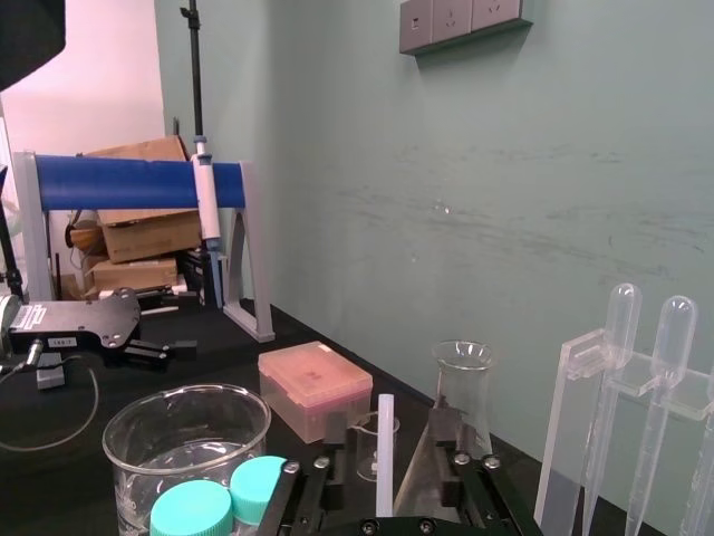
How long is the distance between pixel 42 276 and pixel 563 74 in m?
0.735

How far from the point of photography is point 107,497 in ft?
1.174

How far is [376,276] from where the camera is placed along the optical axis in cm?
103.5

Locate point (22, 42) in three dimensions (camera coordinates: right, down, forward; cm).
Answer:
(-78.0, -53.5, 100.6)

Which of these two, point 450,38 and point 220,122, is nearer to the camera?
point 450,38

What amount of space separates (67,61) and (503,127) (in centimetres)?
236.5

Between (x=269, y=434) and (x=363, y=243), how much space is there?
66.2cm

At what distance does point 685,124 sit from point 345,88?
72.1cm

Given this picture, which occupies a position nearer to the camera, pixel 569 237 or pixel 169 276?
pixel 569 237

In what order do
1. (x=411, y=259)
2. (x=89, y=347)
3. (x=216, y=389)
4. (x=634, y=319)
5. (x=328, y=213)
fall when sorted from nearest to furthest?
1. (x=634, y=319)
2. (x=216, y=389)
3. (x=89, y=347)
4. (x=411, y=259)
5. (x=328, y=213)

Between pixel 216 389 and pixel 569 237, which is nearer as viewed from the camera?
pixel 216 389

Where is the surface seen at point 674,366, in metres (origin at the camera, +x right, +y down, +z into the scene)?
(0.142, 0.041, 0.197)

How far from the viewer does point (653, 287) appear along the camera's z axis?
1.851ft

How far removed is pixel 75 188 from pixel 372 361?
743mm

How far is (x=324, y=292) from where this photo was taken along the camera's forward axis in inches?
48.76

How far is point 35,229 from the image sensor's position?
51.2cm

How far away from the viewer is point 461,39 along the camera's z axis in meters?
0.730

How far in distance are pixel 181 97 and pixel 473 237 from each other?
1925 millimetres

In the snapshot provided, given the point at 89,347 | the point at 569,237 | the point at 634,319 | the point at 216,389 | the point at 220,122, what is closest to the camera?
the point at 634,319

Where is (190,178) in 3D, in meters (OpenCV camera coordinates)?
(-0.245, -0.139, 0.626)

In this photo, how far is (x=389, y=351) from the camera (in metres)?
1.032

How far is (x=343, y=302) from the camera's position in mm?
1169

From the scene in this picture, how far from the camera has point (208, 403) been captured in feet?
1.012
